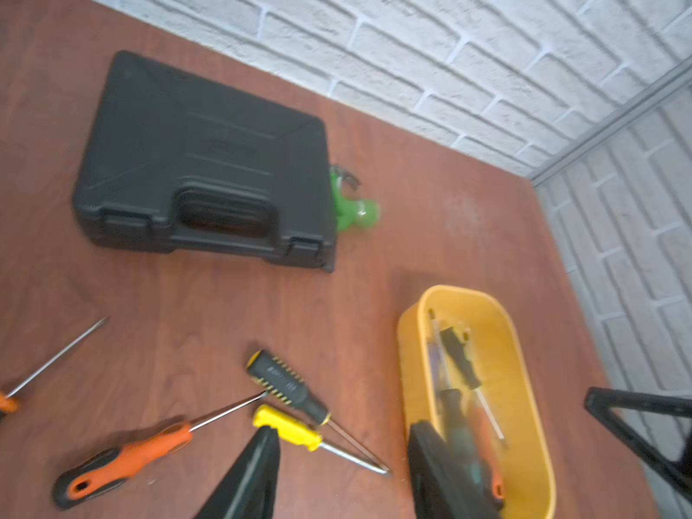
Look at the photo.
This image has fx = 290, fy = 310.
To line the gripper up with the small orange screwdriver at x=115, y=466, it should move 16.6cm to the left and 12.5cm down.
The approach depth from the fingertips to the small orange screwdriver at x=115, y=466 is about 6.4cm.
Counting only the direction the gripper points, the large screwdriver at x=268, y=370 is ahead of the jaw tips by 14.2cm.
The TCP must translate sideways to align with the large screwdriver at x=268, y=370, by 7.4cm to the left.
